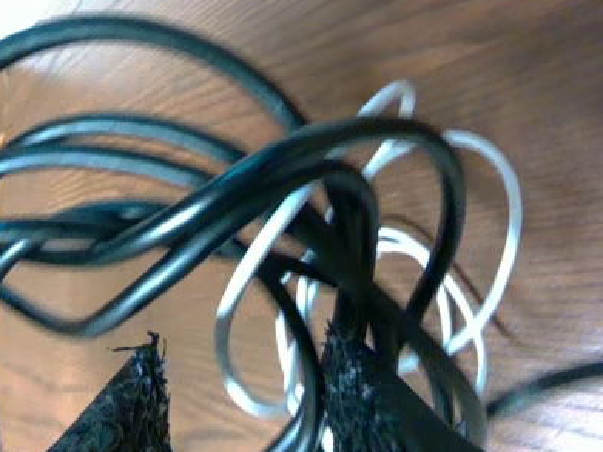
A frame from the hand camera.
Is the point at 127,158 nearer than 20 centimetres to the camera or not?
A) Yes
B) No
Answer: A
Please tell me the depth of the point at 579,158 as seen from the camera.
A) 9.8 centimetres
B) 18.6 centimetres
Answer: B
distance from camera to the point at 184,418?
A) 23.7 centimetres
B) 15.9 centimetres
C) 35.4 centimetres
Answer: C
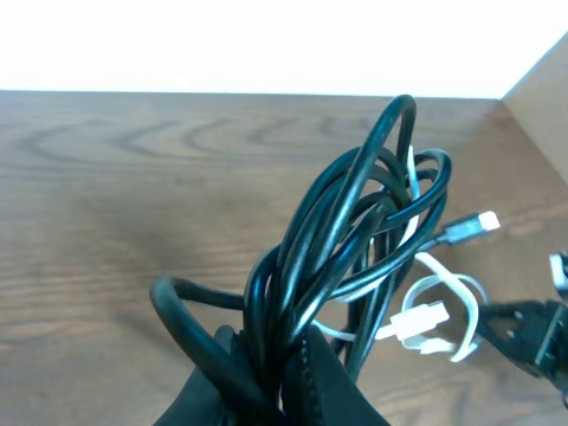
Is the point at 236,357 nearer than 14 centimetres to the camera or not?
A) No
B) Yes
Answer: B
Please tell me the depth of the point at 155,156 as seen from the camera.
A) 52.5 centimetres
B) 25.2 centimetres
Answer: A
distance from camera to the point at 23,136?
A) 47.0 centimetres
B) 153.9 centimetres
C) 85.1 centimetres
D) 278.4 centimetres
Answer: A
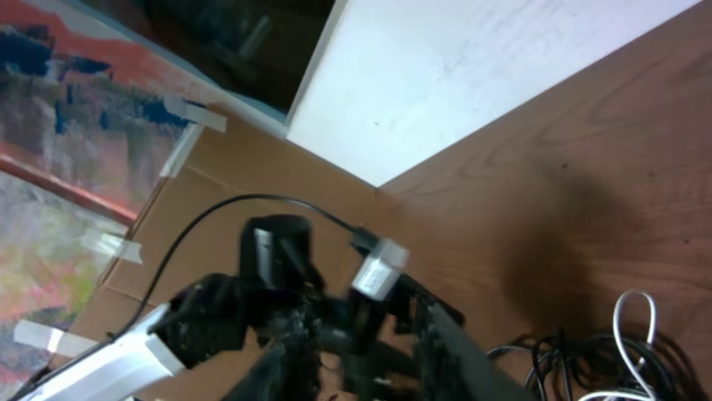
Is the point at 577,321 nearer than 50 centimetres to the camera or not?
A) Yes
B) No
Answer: A
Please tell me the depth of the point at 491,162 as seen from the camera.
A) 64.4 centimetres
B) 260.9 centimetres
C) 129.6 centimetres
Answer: A
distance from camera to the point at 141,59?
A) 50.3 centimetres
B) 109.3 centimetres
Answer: B
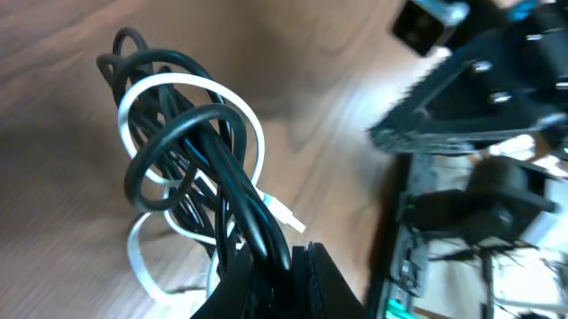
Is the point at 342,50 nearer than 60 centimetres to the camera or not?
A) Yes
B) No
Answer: A
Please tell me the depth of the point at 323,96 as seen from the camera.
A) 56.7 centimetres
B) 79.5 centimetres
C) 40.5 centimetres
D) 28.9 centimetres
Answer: C
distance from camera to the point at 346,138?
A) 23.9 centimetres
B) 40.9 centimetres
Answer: B
